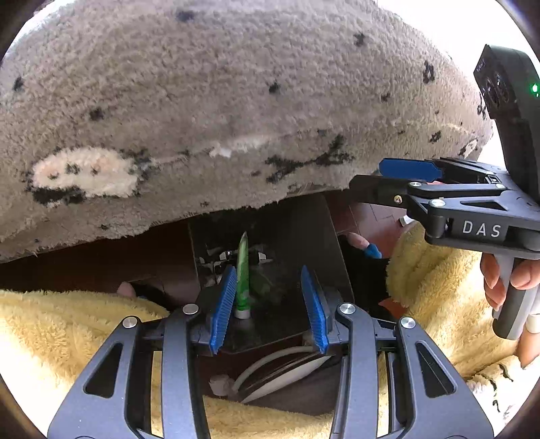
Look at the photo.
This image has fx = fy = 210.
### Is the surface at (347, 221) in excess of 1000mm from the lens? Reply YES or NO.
NO

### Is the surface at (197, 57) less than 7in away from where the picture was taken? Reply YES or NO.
YES

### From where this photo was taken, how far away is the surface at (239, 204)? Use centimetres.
21.4cm

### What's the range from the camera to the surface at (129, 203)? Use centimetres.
13.7cm

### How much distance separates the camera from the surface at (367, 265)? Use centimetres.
41.4cm

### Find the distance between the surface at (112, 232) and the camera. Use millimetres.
151mm

